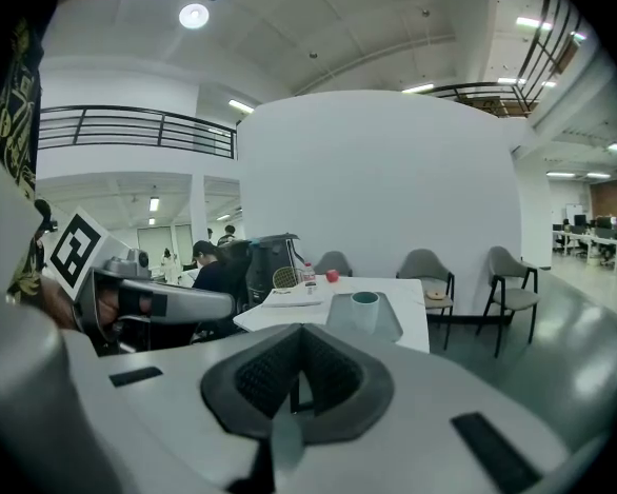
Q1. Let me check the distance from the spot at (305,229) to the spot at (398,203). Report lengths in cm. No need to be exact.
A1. Close to 118 cm.

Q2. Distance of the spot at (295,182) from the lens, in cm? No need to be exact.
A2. Depth: 215 cm.

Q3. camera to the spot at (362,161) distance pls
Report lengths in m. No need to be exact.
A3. Roughly 1.59 m from the viewpoint.

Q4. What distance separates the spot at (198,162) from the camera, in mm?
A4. About 2293 mm.

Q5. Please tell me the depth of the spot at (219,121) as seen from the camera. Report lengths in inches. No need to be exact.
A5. About 116 in.

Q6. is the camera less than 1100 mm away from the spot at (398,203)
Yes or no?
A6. No

